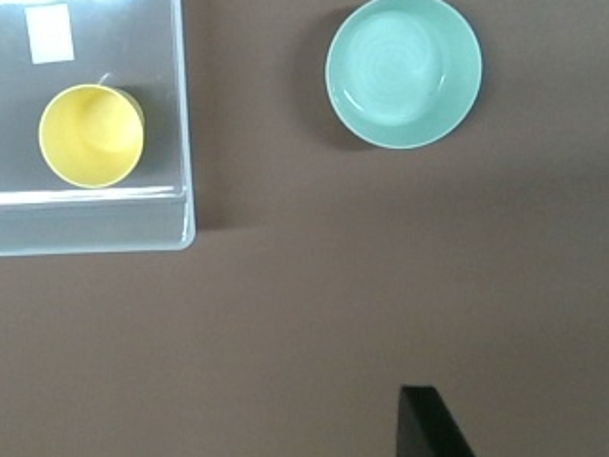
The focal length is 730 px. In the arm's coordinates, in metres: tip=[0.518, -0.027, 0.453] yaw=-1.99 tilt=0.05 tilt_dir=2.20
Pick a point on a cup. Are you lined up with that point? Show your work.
Cup: at (89, 128)
Where the gripper would land: (234, 151)
Offset right in the image ≈ -0.114 m
Offset up in the image ≈ 0.026 m
Image right, in the arm's axes = (cos(yaw), sin(yaw)) = (cos(-1.99), sin(-1.99)) = (-0.407, -0.913)
Image up, in the arm's axes = (-sin(yaw), cos(yaw)) = (0.913, -0.407)
Move = offset right × image right + offset up × image up = -0.114 × (-0.407, -0.913) + 0.026 × (0.913, -0.407) = (0.070, 0.094) m
New position = tip + move = (0.518, -0.027) + (0.070, 0.094) = (0.588, 0.067) m
Length of the move = √(0.070² + 0.094²) = 0.117 m
Lined up (within 0.02 m)? 0.117 ≥ 0.02, so no
